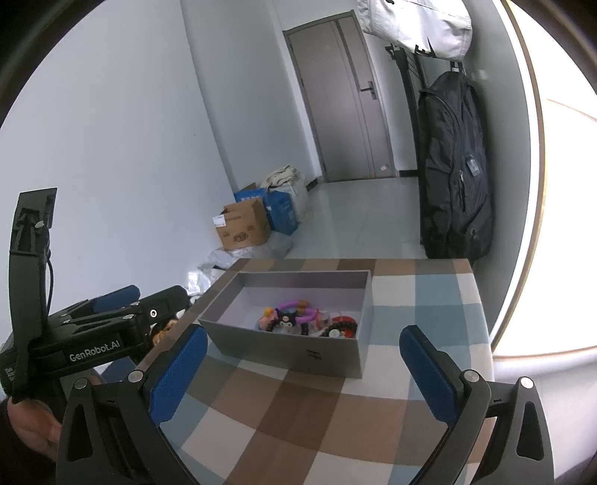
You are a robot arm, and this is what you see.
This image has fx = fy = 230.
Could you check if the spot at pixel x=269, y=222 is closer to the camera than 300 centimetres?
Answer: Yep
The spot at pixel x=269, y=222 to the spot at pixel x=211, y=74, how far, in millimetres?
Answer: Around 1157 millimetres
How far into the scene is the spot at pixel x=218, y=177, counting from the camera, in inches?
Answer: Around 50.4 inches
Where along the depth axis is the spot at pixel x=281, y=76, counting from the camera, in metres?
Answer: Around 1.817 metres
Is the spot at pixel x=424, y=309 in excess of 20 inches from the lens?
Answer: Nope
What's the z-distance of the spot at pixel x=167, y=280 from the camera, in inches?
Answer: Around 39.8 inches
